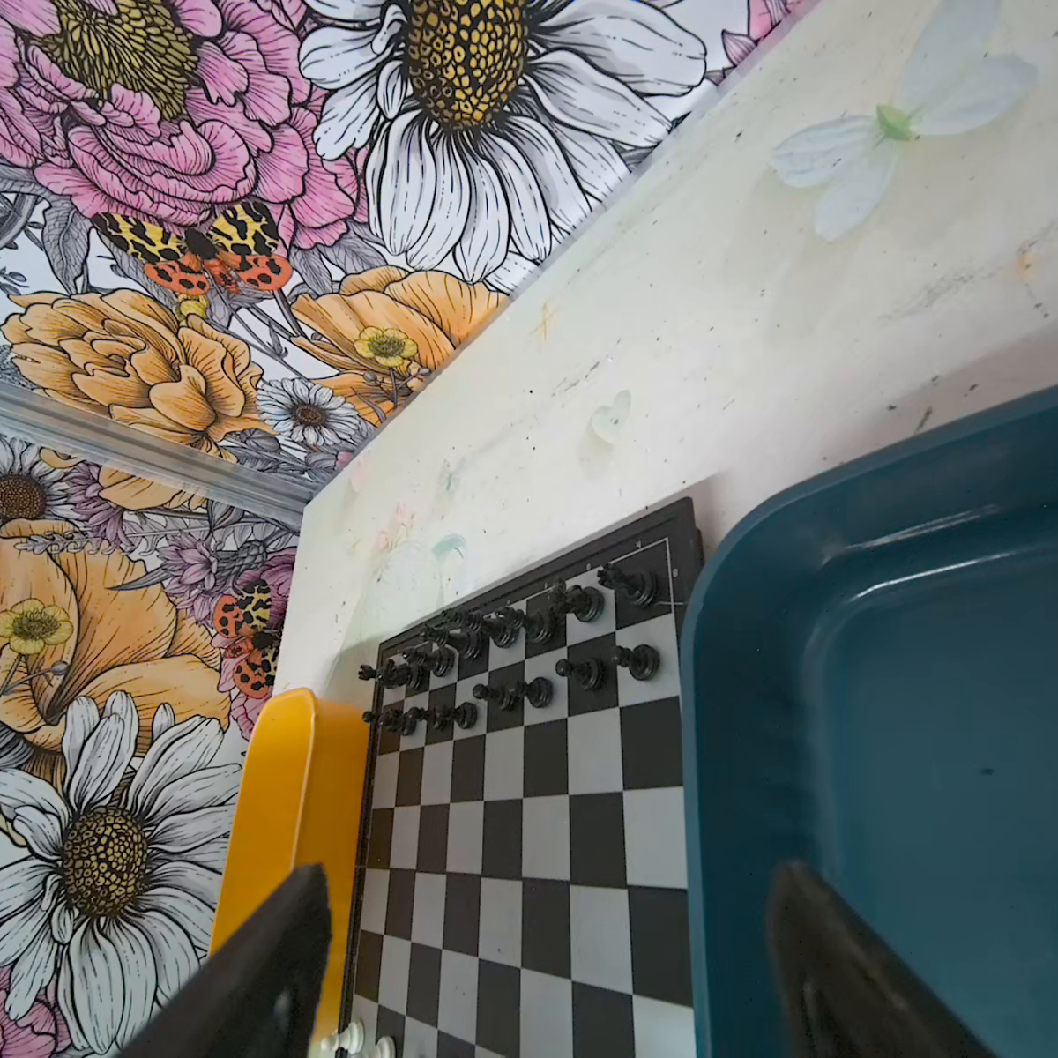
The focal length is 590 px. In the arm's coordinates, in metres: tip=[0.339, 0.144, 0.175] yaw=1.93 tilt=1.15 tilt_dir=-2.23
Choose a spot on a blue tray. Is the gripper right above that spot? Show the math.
Blue tray: at (1050, 644)
Where the gripper would land: (923, 868)
Offset right in the image ≈ 0.050 m
Offset up in the image ≈ 0.059 m
Image right, in the arm's axes = (cos(yaw), sin(yaw)) = (cos(1.93), sin(1.93)) = (-0.352, 0.936)
Image up, in the arm's axes = (-sin(yaw), cos(yaw)) = (-0.936, -0.352)
Move = offset right × image right + offset up × image up = 0.050 × (-0.352, 0.936) + 0.059 × (-0.936, -0.352) = (-0.073, 0.026) m
Goal = tip + move = (0.339, 0.144) + (-0.073, 0.026) = (0.266, 0.170) m
Length of the move = √((-0.073)² + 0.026²) = 0.077 m
Lined up (within 0.02 m)? 0.077 ≥ 0.02, so no
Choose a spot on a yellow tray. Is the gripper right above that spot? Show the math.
Yellow tray: at (315, 740)
Where the gripper would land: (923, 868)
Offset right in the image ≈ -0.379 m
Offset up in the image ≈ 0.075 m
Image right, in the arm's axes = (cos(yaw), sin(yaw)) = (cos(1.93), sin(1.93)) = (-0.352, 0.936)
Image up, in the arm's axes = (-sin(yaw), cos(yaw)) = (-0.936, -0.352)
Move = offset right × image right + offset up × image up = -0.379 × (-0.352, 0.936) + 0.075 × (-0.936, -0.352) = (0.063, -0.381) m
Goal = tip + move = (0.339, 0.144) + (0.063, -0.381) = (0.402, -0.237) m
Length of the move = √(0.063² + (-0.381)²) = 0.386 m
Lined up (within 0.02 m)? 0.386 ≥ 0.02, so no
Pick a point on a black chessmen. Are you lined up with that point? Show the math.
Black chessmen: at (638, 659)
Where the gripper would land: (923, 868)
Offset right in the image ≈ -0.094 m
Offset up in the image ≈ 0.080 m
Image right, in the arm's axes = (cos(yaw), sin(yaw)) = (cos(1.93), sin(1.93)) = (-0.352, 0.936)
Image up, in the arm's axes = (-sin(yaw), cos(yaw)) = (-0.936, -0.352)
Move = offset right × image right + offset up × image up = -0.094 × (-0.352, 0.936) + 0.080 × (-0.936, -0.352) = (-0.042, -0.116) m
Goal = tip + move = (0.339, 0.144) + (-0.042, -0.116) = (0.297, 0.028) m
Length of the move = √((-0.042)² + (-0.116)²) = 0.123 m
Lined up (within 0.02 m)? 0.123 ≥ 0.02, so no
